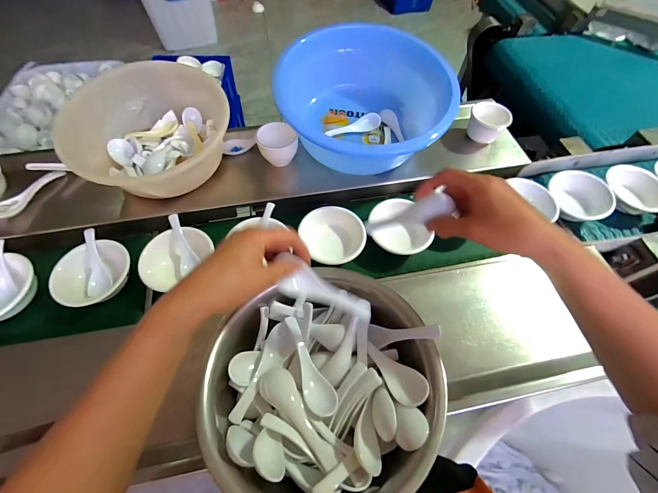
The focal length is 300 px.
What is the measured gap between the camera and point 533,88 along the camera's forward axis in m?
0.817

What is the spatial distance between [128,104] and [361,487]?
2.288ft

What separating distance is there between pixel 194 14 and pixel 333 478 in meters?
2.833

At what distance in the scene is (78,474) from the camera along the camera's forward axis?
20.1 centimetres

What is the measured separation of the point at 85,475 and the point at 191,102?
22.68 inches

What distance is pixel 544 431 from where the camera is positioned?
96.3 centimetres

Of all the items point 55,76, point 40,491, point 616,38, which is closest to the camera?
point 40,491

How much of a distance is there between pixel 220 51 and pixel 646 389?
277.2 centimetres

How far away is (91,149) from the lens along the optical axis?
0.514 m

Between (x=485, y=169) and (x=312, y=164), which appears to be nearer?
(x=312, y=164)

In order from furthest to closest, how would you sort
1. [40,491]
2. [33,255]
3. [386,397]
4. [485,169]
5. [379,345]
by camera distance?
[485,169]
[33,255]
[379,345]
[386,397]
[40,491]

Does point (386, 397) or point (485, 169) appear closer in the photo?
point (386, 397)

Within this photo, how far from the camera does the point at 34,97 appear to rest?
1.451 metres

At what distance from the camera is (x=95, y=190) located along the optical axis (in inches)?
24.36

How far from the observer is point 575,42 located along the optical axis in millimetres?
891

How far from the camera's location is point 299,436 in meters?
0.305

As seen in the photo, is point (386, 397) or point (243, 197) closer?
point (386, 397)

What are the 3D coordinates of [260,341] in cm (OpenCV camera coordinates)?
(-8.5, 11.8, 36.8)

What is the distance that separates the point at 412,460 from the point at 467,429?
335mm

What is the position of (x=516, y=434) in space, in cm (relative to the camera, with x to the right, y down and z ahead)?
(66.5, 66.6, 105.6)

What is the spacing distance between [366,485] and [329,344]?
140 mm

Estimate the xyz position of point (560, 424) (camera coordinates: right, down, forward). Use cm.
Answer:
(70.7, 54.4, 91.1)

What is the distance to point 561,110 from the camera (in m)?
0.757
